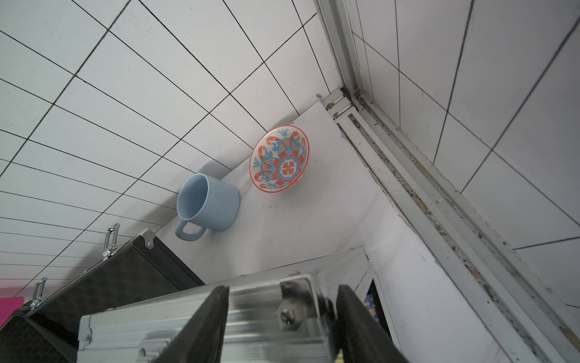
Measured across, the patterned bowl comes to 0.10 metres.
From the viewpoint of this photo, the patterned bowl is 0.41 metres away.
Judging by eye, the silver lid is 0.12 metres from the camera.
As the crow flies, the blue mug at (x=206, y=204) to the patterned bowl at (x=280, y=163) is 0.16 metres.
